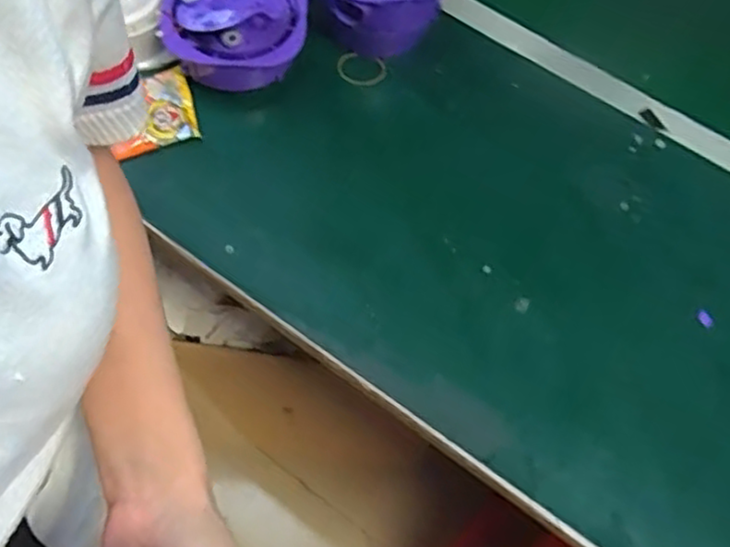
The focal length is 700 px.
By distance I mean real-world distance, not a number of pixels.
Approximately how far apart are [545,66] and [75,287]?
0.643m

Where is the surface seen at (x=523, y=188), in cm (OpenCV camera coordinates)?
(15.1, -8.5, 69.9)

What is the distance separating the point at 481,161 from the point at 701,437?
1.009 feet

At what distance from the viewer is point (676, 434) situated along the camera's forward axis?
644mm

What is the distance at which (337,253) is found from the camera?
2.142 feet

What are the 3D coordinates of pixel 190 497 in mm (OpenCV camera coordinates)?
(-83, 104, 329)

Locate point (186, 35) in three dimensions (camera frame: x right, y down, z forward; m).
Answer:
(-0.168, -0.224, 0.628)

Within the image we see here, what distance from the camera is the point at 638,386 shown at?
0.653m

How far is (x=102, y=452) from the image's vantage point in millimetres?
343

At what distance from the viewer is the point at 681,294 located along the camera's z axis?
68.2cm

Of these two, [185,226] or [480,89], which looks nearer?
[185,226]

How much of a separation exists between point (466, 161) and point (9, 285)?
0.553 metres

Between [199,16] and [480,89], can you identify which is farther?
[480,89]

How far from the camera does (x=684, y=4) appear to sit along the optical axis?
1.152m

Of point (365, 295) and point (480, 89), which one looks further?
point (480, 89)

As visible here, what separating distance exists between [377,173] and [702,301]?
12.46 inches

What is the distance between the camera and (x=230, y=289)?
0.625 m

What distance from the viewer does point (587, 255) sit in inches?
26.94

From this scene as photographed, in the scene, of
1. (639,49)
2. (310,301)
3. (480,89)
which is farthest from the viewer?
(639,49)

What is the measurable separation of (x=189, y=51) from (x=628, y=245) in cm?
45.2

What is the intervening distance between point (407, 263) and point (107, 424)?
363 millimetres

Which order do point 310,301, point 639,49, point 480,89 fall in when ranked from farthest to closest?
point 639,49 → point 480,89 → point 310,301

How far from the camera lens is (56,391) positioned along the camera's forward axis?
250 mm
